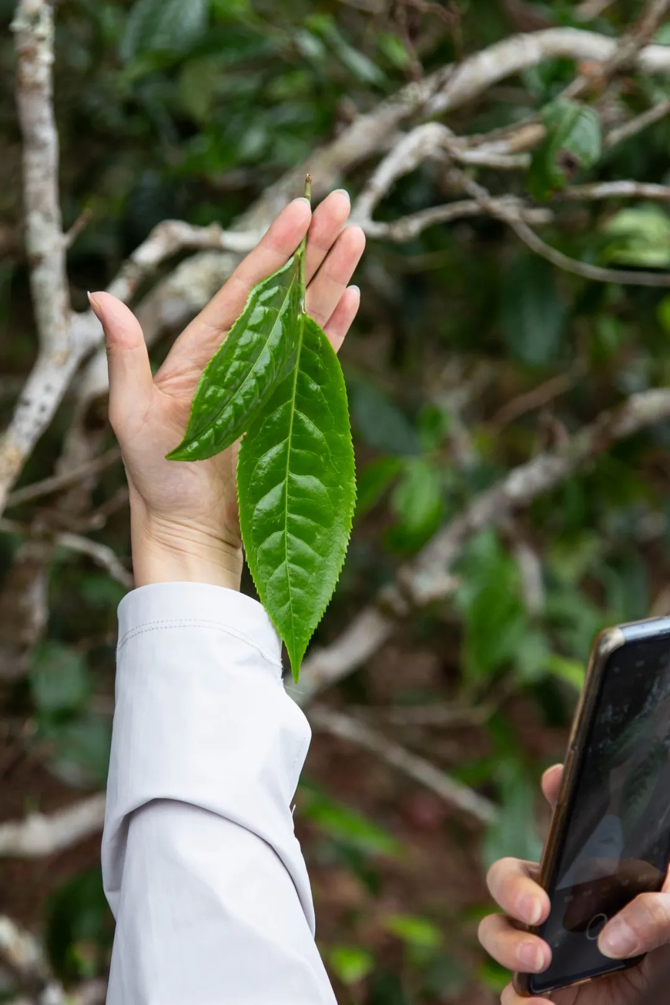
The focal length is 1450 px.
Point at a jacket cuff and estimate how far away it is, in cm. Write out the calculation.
Pixel: (198, 615)
Edge pixels: (121, 601), (274, 629)
Size in the image = √((274 - 121)² + (629 - 601)²) = 156 px
Real size ≈ 7.4 cm
Depth = focal length × real size / size in the image = 1450 × 7.4 / 156 = 68.8 cm
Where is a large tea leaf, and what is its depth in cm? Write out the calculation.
Pixel: (298, 489)
Edge pixels: (294, 677), (309, 317)
Size in the image = √((309 - 294)² + (677 - 317)²) = 360 px
Real size ≈ 16.3 cm
Depth = focal length × real size / size in the image = 1450 × 16.3 / 360 = 65.7 cm
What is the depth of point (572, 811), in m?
0.693
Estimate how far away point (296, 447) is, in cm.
65.8
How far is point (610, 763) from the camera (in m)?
0.689
